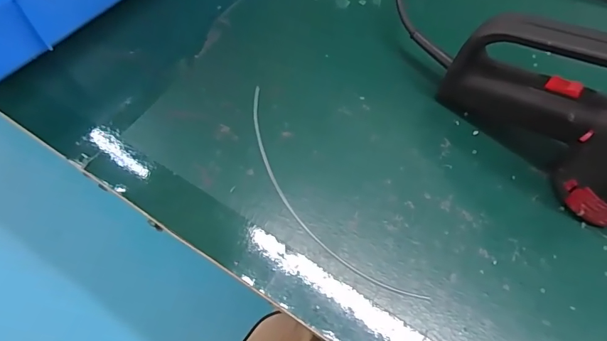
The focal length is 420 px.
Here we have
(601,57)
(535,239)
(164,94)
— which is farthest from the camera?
(164,94)

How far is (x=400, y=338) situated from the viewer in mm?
284

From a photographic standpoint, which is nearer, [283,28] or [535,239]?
[535,239]

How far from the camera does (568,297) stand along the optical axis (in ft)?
0.979

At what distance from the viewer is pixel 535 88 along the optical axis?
30.2 centimetres

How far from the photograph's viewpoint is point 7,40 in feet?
1.039

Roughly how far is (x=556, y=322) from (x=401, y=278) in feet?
0.361

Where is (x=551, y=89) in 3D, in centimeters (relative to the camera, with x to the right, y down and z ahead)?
(17.5, -5.7, 29.4)

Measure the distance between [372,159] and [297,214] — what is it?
7.9cm

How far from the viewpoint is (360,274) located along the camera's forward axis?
30.1cm

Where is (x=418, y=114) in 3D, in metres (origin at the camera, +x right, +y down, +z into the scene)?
(0.099, -0.048, 0.361)

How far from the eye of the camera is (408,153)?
0.345 meters

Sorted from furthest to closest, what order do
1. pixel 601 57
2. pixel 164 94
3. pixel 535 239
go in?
pixel 164 94 → pixel 535 239 → pixel 601 57

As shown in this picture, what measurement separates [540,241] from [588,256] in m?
0.035

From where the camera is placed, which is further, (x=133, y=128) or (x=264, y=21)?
(x=264, y=21)

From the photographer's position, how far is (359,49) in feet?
1.266

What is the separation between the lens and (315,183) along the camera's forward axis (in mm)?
329

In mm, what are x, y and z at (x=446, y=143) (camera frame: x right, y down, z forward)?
(119, -22, 348)

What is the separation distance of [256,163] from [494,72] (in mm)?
198

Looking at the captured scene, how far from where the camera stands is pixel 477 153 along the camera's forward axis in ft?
1.131

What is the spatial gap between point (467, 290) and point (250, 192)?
175 millimetres

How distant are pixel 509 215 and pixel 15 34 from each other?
40.6cm
